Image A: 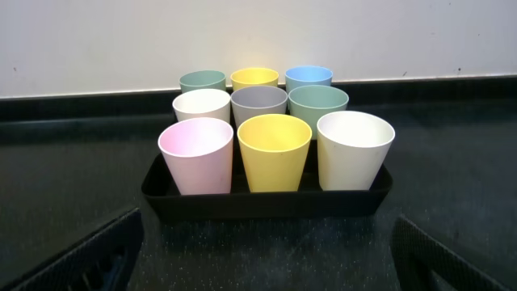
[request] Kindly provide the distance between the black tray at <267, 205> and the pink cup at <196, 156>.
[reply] 3.5 inches
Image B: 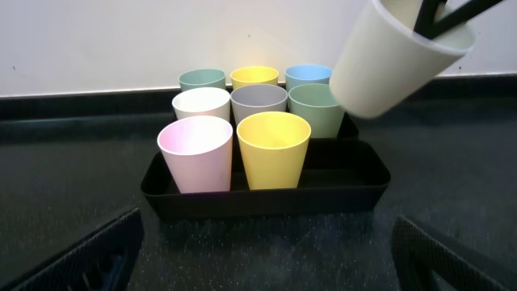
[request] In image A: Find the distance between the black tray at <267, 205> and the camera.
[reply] 10.6 inches
